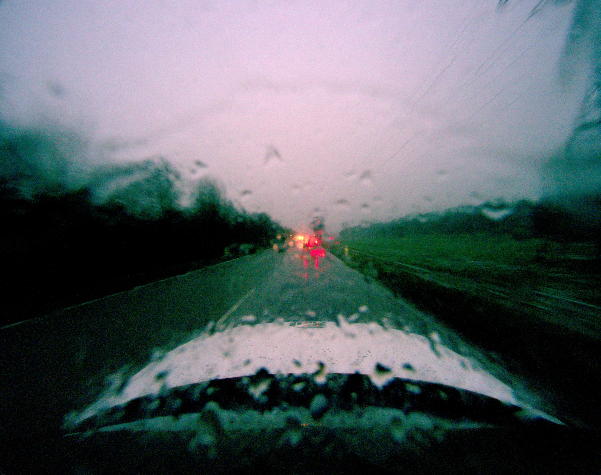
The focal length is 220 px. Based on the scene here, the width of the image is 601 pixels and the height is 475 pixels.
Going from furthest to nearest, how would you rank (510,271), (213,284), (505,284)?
(510,271)
(505,284)
(213,284)

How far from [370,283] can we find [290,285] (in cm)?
264

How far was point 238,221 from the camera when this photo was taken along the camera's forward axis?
3381 cm

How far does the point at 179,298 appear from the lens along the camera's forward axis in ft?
19.4

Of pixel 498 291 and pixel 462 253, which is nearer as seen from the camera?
pixel 498 291

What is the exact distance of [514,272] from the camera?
13.2 metres

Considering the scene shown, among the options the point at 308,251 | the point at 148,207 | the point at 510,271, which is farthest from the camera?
the point at 308,251

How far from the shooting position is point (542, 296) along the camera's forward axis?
9.06 meters

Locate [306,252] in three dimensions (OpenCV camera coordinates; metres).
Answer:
(0.20, 1.62, 22.70)

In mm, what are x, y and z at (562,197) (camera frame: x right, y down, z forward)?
(21670, -3245, 18870)

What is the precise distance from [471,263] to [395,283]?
17.0 metres

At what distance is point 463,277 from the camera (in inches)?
527

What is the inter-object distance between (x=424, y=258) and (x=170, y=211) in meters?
26.5

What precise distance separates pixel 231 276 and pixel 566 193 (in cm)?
2711

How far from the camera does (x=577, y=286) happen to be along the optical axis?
9553mm

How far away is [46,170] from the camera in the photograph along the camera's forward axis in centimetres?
960

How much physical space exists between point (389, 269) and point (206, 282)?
7694mm

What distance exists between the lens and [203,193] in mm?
21839

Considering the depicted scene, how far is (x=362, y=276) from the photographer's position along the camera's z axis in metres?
8.87

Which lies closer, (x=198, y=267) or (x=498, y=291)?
(x=498, y=291)

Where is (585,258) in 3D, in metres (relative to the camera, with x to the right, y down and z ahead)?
(25.60, 2.06, 20.53)

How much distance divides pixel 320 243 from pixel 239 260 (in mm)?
9539

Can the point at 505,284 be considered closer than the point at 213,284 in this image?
No
